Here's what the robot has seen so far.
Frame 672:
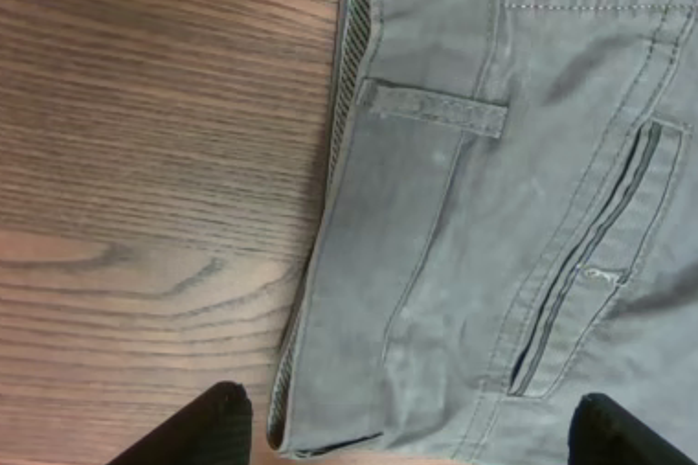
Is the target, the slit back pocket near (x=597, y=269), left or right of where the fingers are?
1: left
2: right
2
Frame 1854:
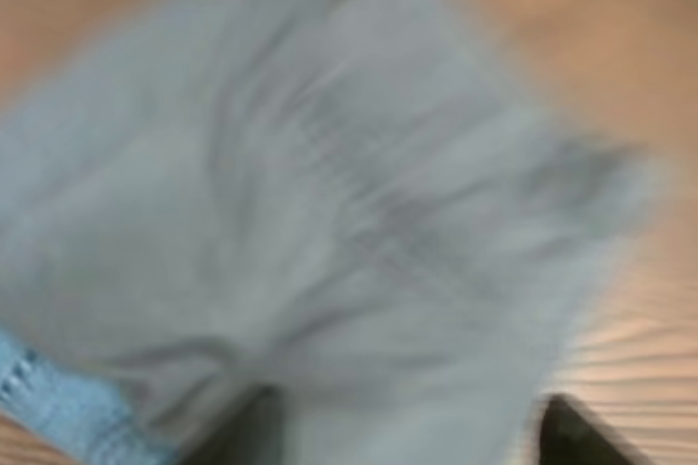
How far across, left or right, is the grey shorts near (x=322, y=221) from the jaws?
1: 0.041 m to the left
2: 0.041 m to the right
1
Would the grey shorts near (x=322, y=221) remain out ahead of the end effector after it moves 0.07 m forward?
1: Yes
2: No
1
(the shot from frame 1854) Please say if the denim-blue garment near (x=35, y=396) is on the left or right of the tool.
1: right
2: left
2
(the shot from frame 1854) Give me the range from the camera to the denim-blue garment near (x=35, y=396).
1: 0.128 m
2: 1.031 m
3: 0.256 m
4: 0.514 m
3
